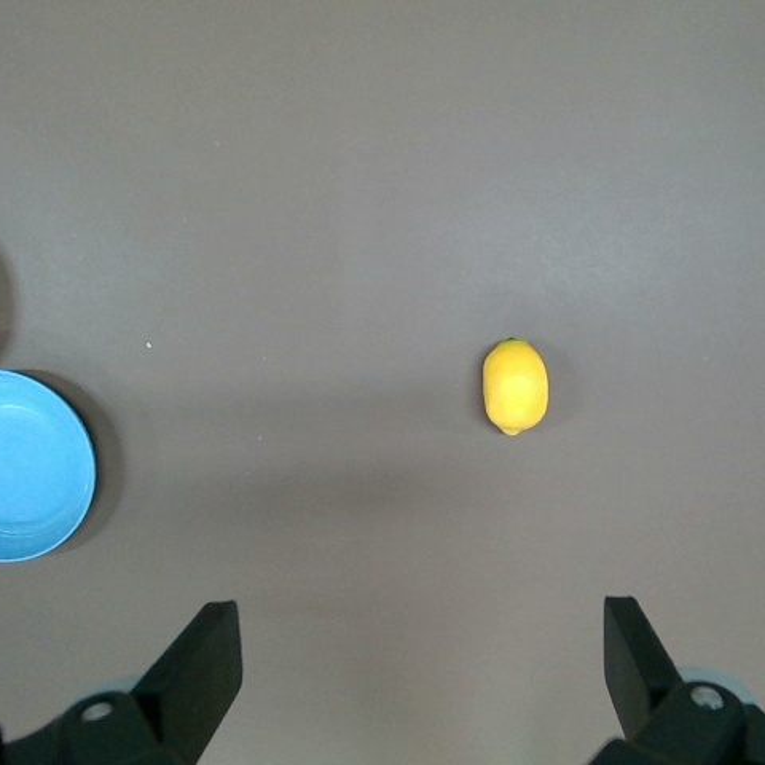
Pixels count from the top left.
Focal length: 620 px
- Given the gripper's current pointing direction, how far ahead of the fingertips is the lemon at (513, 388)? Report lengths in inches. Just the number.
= 15.5
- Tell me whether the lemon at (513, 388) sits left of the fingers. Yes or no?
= no
